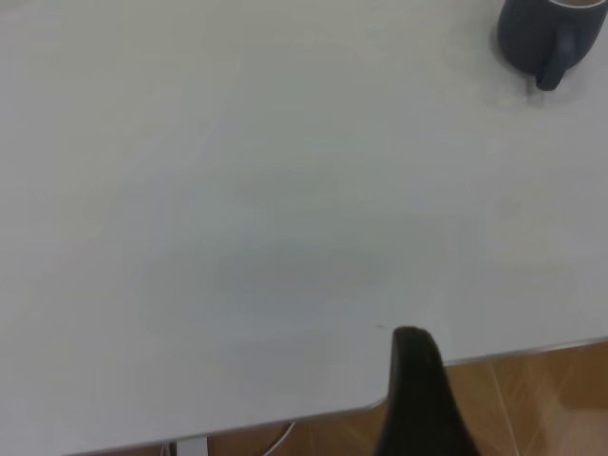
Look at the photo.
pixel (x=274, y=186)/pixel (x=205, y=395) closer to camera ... Pixel (x=205, y=395).
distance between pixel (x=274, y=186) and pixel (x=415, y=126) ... 15 cm.
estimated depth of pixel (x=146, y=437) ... 43 cm.
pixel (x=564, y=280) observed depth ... 48 cm.
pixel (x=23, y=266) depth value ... 49 cm.
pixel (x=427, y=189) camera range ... 52 cm.
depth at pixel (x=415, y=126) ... 55 cm.
